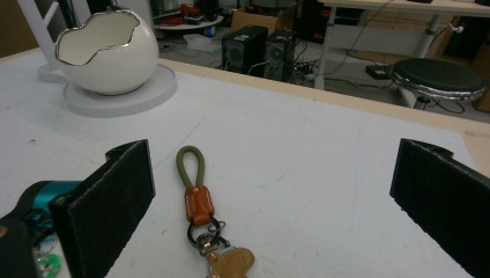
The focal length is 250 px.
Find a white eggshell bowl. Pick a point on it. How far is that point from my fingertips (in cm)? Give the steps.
Where the fingertips would meet: pixel (264, 153), depth ≈ 11.2 cm
White eggshell bowl: pixel (108, 49), depth ≈ 30.7 cm
Ahead = object depth − fingertip depth = 30.7 − 11.2 = 19.5 cm
Right of the fingertips ≈ -17.7 cm
Down from the fingertips ≈ -11.6 cm
Straight-line distance = √(ahead² + right² + down²) = √(19.5² + (-17.7)² + (-11.6)²) = 28.8 cm
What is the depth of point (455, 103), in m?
1.666
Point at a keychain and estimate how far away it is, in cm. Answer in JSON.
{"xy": [230, 258], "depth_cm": 18.9}
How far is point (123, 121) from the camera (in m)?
0.339
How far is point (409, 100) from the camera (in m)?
1.596
